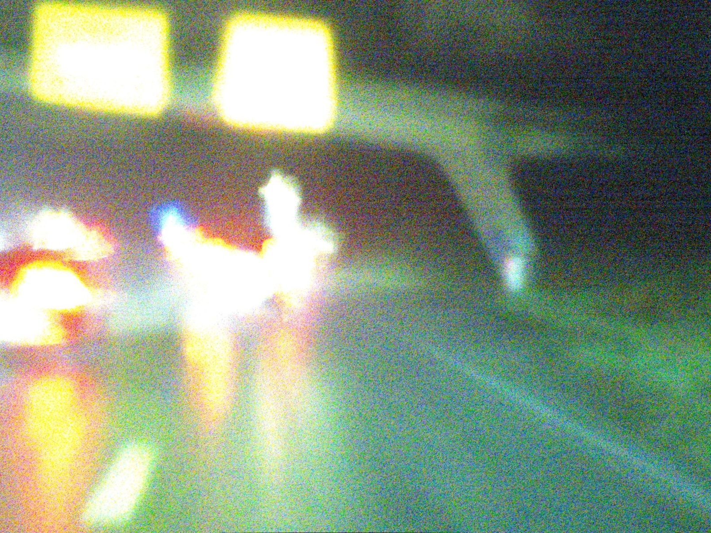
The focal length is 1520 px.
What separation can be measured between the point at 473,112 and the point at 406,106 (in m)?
4.84

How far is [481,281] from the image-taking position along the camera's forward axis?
2178 inches

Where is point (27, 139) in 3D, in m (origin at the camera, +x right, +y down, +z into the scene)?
(-9.41, -3.63, 43.59)

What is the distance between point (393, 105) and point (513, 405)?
3453 centimetres

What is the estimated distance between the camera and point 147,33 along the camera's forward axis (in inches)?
1749

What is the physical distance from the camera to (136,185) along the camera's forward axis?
146ft

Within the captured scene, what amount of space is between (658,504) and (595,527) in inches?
27.1

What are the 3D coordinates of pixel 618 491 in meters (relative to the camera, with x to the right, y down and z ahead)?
(1.60, 1.36, 9.31)

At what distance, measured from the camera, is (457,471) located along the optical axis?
33.3ft

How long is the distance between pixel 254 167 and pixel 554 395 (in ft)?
104

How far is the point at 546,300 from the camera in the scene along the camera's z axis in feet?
124

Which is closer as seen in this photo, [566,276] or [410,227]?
[566,276]

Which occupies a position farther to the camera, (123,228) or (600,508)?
(123,228)

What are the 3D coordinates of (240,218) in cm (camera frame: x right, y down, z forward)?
(-341, -140, 4511)

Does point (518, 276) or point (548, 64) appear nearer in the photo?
point (548, 64)

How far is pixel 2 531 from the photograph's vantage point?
791 centimetres

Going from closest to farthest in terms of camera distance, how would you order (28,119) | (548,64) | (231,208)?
(548,64)
(28,119)
(231,208)

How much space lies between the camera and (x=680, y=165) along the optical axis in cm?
1153

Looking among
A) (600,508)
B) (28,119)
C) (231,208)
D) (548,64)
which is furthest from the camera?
(231,208)

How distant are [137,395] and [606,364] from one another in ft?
92.6

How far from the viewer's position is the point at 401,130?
165 feet

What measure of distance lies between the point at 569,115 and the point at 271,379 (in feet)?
43.8

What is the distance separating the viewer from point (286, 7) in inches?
1810
